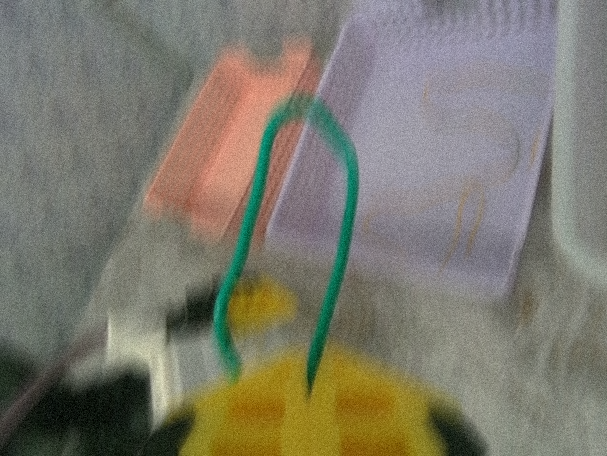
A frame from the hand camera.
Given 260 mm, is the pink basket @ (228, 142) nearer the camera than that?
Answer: No
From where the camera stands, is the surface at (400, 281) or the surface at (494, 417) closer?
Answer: Looks like the surface at (494, 417).
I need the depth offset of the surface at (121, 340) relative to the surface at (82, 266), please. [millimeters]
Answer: Approximately -568 mm.
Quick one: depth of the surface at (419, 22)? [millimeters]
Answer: I'd estimate 464 mm.
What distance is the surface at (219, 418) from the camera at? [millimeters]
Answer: The depth is 63 mm.
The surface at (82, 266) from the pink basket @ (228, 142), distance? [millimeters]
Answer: Close to 414 mm.
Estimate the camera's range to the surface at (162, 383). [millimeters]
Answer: Close to 185 mm.
